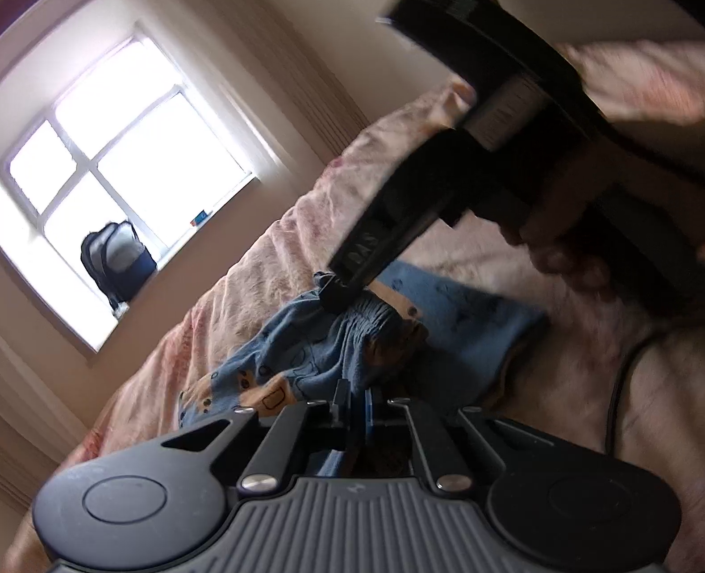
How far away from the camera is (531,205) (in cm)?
11.4

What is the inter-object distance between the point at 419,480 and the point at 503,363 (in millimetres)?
106

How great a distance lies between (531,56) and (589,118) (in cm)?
2.9

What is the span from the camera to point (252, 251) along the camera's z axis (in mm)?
459

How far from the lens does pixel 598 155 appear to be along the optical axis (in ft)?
0.28

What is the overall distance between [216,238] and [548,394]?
1588 millimetres

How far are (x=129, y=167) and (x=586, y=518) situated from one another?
88.75 inches

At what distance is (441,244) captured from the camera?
252 millimetres

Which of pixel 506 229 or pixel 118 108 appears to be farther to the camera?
pixel 118 108

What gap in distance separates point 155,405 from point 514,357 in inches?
14.72

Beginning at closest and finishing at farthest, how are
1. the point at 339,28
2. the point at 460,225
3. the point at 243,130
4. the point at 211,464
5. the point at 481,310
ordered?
the point at 211,464 < the point at 481,310 < the point at 460,225 < the point at 339,28 < the point at 243,130

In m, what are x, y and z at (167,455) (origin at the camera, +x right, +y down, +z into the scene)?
(-0.043, 0.038, 0.059)

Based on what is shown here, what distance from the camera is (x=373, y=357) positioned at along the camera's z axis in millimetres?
144

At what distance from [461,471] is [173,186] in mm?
2127

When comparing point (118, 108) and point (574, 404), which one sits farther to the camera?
point (118, 108)

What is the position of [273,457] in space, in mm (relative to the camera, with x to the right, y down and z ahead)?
(-18, 37, 64)

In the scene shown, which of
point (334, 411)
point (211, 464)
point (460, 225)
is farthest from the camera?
point (460, 225)

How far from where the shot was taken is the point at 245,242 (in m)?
1.57

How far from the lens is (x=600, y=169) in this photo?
0.09m

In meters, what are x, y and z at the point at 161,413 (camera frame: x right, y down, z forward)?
(-0.212, 0.138, 0.301)

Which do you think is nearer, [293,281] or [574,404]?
[574,404]

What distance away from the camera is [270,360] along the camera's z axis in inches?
8.34

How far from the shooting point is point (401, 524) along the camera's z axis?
0.152 feet
